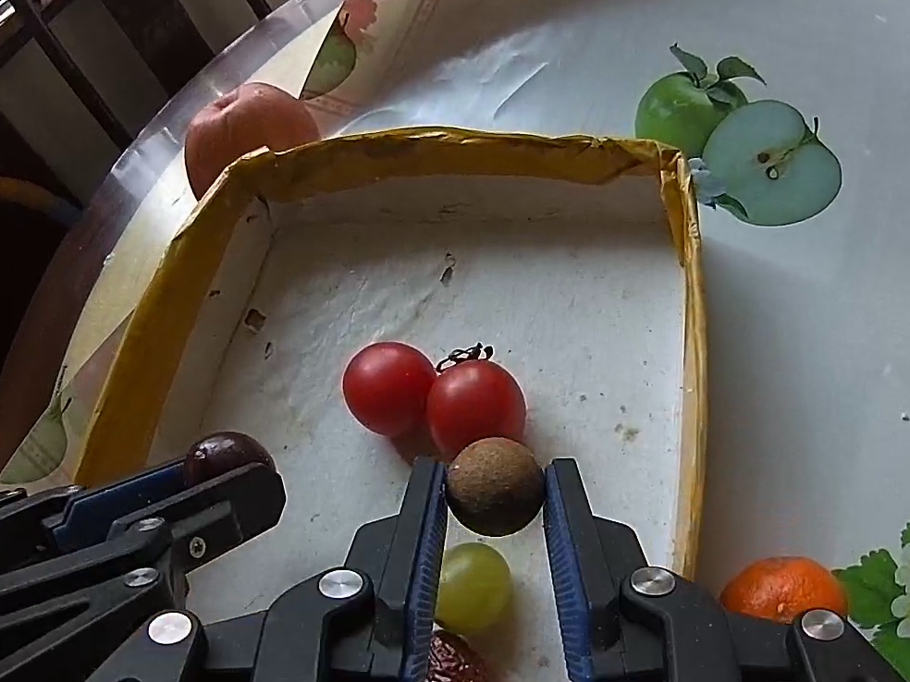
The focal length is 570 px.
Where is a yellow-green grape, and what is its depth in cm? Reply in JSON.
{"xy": [473, 599], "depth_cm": 14.0}
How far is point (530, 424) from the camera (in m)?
0.180
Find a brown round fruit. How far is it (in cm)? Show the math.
Position in the image: (493, 482)
Opposite edges: (495, 437), (495, 535)
Span in the image = 535 - 437 = 98 px
Real span ≈ 2.1 cm
Distance from the camera = focal length × real span / span in the image = 570 × 2.1 / 98 = 12.2 cm
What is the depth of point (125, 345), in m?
0.178
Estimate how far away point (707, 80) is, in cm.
22.1
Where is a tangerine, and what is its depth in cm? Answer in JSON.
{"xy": [780, 587], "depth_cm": 11.4}
